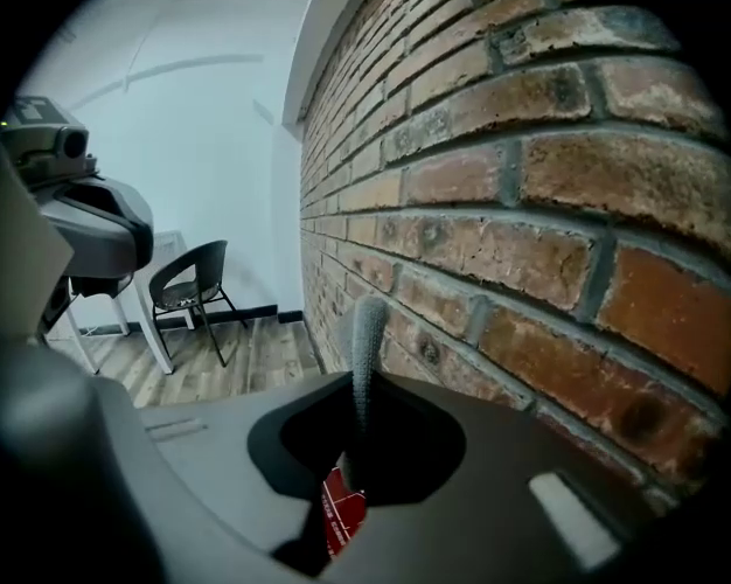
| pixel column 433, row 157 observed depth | 6 in |
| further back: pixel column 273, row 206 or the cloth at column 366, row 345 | pixel column 273, row 206 |
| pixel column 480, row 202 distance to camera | 4 in |
